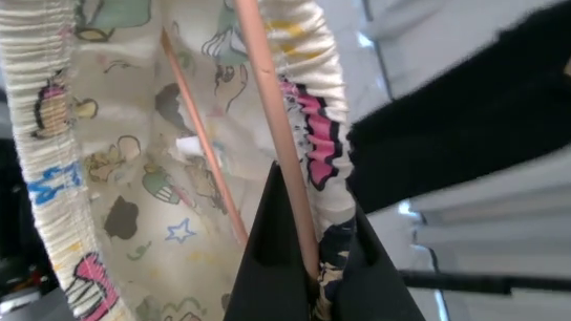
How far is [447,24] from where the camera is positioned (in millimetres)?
1323

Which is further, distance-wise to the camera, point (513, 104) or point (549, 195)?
point (549, 195)

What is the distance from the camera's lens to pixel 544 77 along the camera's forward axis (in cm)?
40.7

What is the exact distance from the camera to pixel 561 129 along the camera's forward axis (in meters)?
0.364

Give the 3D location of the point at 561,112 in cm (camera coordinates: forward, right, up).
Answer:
(37.0, 29.3, 5.1)

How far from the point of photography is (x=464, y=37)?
1272 millimetres

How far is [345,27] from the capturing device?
61.35 inches

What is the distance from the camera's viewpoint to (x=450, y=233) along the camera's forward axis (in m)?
1.335

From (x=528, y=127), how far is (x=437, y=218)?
1124mm

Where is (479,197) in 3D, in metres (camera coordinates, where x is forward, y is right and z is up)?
(1.245, 0.702, -0.136)

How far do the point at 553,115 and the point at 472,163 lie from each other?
0.091m

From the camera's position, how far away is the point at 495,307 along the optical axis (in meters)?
1.248

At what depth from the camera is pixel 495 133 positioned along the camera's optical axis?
40.2cm

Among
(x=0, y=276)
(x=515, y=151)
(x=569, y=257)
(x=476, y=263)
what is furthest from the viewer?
(x=476, y=263)

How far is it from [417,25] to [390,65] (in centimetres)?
19.7

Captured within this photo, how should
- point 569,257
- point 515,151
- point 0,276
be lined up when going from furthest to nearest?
point 569,257 > point 0,276 > point 515,151

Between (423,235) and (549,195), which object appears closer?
(549,195)

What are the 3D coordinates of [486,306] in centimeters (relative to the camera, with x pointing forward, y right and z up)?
(128.0, 76.0, -55.4)

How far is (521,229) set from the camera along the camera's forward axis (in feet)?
3.627

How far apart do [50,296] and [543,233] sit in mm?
1313

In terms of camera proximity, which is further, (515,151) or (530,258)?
(530,258)

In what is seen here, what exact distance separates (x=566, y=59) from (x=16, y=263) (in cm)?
95.0

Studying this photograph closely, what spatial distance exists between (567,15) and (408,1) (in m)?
1.065
